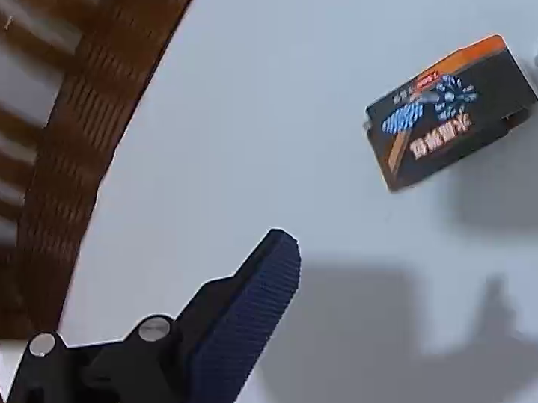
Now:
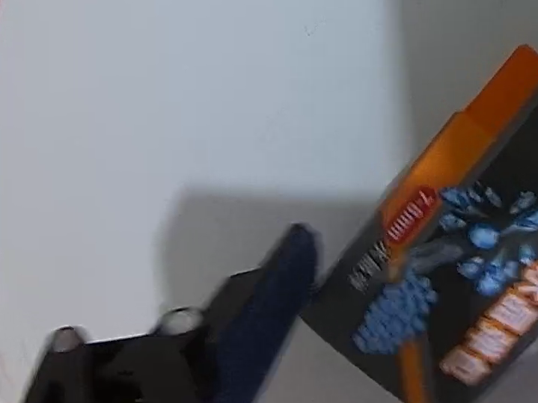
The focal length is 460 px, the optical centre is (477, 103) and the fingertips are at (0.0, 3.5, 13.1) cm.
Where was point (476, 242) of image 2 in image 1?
[446, 97]
